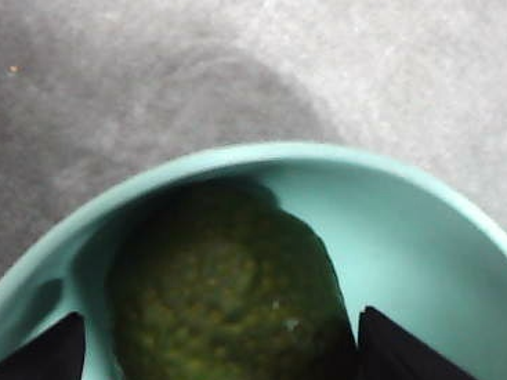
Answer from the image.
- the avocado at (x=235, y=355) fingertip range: 0.8 in.
